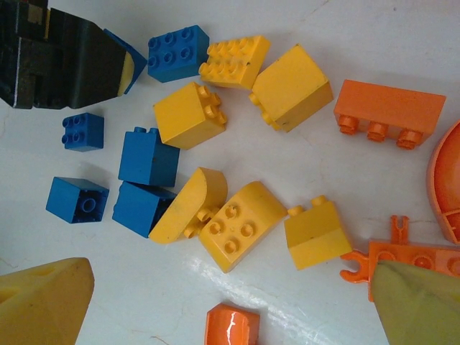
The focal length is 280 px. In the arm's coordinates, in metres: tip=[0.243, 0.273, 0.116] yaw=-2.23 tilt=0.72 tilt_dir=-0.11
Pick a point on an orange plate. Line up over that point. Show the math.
Orange plate: at (443, 172)
Spot straight below the gripper: (285, 247)
Gap right in the picture ≈ 0.080 m
Gap up in the picture ≈ 0.040 m
Picture right, in the arm's axes = (cos(yaw), sin(yaw)) = (cos(-2.23), sin(-2.23)) = (-0.612, -0.790)
Picture up, in the arm's axes = (-sin(yaw), cos(yaw)) = (0.790, -0.612)
Move = gap right × picture right + gap up × picture up = 0.080 × (-0.612, -0.790) + 0.040 × (0.790, -0.612) = (-0.017, -0.088) m
Goal = tip + move = (0.243, 0.273) + (-0.017, -0.088) = (0.226, 0.185) m
Length of the move = √((-0.017)² + (-0.088)²) = 0.090 m
Lined up to begin with (within 0.02 m)? 0.090 ≥ 0.02, so no
